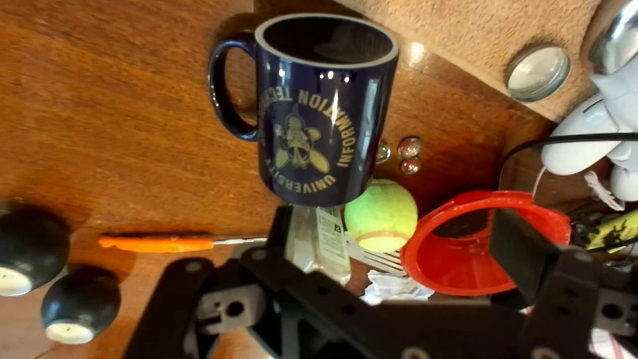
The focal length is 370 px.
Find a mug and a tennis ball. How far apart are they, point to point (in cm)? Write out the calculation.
Mug: pixel (323, 125), depth ≈ 19.5 cm
Tennis ball: pixel (382, 214), depth ≈ 29.1 cm
Offset in the image plane ≈ 7.3 cm
Depth offset = 29.1 - 19.5 = 9.6 cm
Distance = √(offset in the image plane² + depth offset²) = √(7.3² + 9.6²) = 12.1 cm
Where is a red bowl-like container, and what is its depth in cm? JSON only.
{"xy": [463, 272], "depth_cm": 39.3}
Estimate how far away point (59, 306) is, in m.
0.343
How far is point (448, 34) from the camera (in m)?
0.246
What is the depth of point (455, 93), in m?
0.283
